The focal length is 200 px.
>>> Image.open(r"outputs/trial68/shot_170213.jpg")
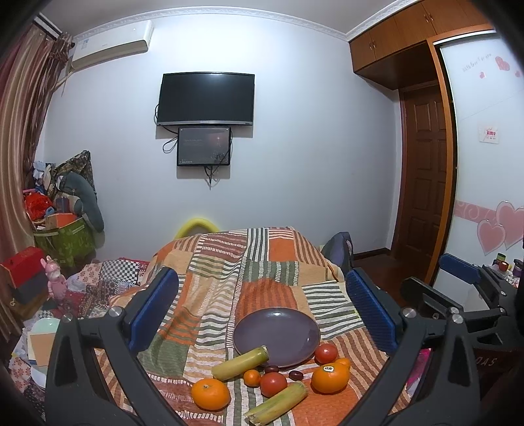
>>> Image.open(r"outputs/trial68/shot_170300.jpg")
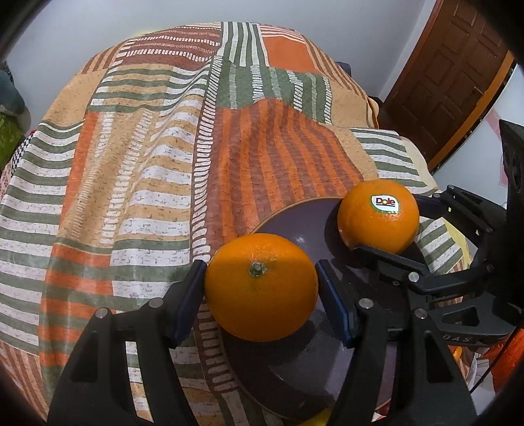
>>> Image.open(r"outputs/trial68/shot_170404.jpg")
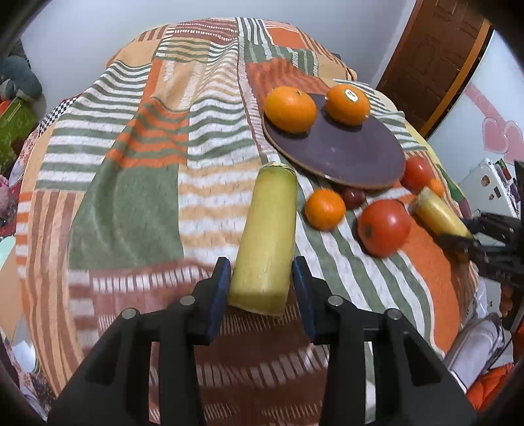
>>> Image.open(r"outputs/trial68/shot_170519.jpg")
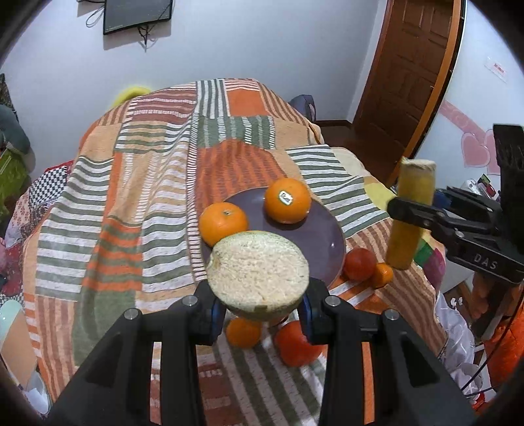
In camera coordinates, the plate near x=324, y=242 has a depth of 0.27 m.
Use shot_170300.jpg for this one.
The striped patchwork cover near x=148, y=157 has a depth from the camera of 0.17 m.
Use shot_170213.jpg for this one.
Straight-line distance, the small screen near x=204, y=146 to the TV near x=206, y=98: 0.37 m.
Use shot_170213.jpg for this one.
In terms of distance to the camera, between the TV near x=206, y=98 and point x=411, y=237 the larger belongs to point x=411, y=237.
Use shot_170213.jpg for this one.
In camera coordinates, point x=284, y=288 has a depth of 0.62 m.
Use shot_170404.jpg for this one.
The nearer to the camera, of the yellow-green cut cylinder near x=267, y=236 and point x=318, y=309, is point x=318, y=309.
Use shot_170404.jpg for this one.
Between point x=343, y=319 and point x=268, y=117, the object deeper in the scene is point x=268, y=117.
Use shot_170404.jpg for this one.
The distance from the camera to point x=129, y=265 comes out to 0.12 m.
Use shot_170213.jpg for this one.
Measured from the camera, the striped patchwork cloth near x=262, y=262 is 0.74 m away.
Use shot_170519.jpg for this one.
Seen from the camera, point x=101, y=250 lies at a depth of 0.20 m.
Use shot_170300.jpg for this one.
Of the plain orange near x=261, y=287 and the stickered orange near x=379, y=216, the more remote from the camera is the stickered orange.
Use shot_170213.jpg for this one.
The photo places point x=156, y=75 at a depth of 1.17 m.
